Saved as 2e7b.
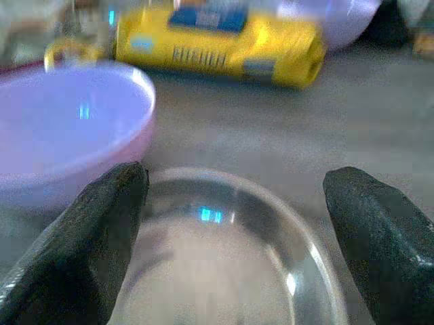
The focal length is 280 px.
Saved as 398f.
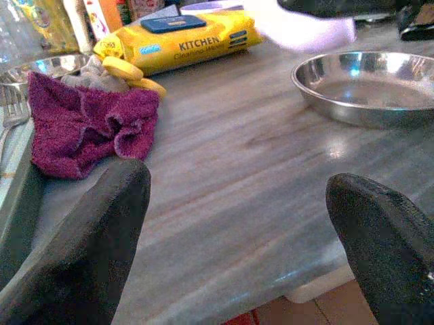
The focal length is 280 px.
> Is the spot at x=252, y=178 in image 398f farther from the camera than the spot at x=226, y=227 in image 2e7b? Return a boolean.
True
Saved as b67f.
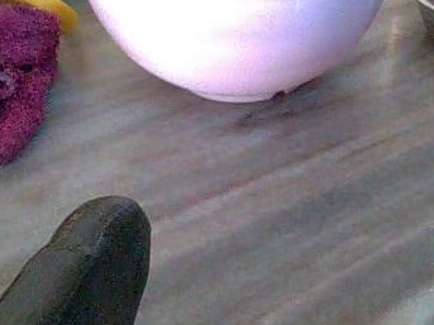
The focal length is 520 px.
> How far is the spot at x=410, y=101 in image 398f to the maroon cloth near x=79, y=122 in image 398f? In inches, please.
11.7 inches.
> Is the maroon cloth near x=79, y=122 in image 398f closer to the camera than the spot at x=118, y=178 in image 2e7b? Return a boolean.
False
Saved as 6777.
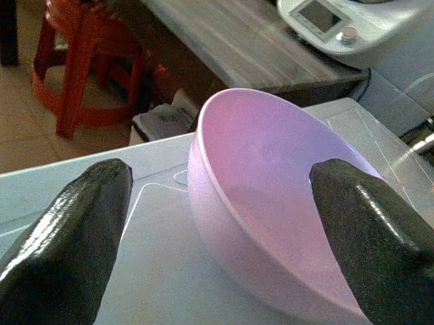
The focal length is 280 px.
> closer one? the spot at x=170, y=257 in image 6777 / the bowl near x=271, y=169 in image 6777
The spot at x=170, y=257 in image 6777.
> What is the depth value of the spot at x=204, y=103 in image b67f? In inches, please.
9.3 inches.
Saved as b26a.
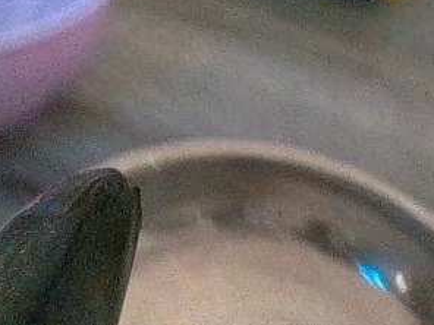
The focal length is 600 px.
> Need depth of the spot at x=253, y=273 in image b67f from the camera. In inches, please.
6.0 inches.
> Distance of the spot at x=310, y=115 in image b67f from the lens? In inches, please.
8.7 inches.
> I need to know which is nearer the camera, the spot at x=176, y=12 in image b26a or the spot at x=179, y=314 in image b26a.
The spot at x=179, y=314 in image b26a.
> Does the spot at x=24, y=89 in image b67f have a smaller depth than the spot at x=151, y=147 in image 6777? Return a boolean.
False
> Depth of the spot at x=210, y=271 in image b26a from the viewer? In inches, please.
6.9 inches.
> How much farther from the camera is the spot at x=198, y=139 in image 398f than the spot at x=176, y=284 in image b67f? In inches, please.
3.5 inches.
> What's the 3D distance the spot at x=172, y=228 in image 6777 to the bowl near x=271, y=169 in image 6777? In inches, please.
3.5 inches.
